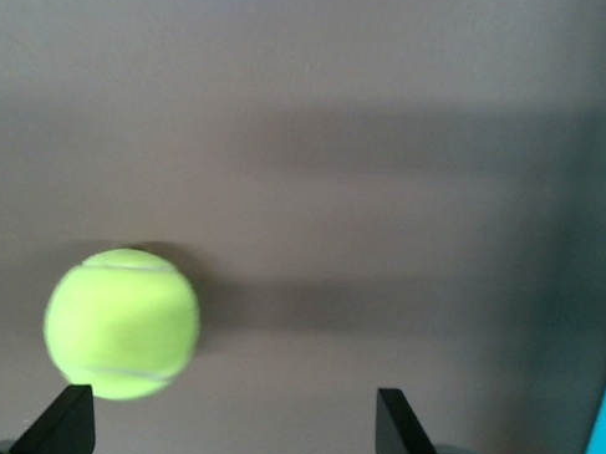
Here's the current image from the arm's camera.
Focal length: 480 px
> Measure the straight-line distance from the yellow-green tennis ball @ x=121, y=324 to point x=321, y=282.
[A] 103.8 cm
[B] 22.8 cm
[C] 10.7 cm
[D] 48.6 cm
[C]
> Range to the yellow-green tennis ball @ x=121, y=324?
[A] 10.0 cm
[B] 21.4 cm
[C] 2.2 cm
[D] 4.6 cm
[B]
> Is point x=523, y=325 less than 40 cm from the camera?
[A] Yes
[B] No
[A]
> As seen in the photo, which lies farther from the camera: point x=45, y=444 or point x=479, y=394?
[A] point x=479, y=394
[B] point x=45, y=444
[A]
